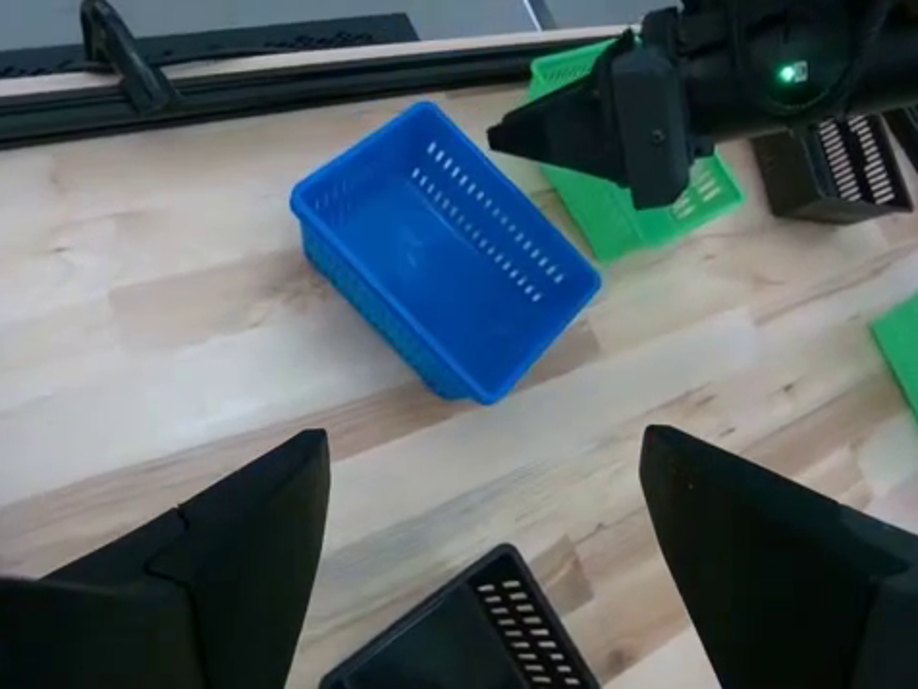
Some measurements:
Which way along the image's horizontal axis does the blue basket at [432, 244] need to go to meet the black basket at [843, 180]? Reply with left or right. right
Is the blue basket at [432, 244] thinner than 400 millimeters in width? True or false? true
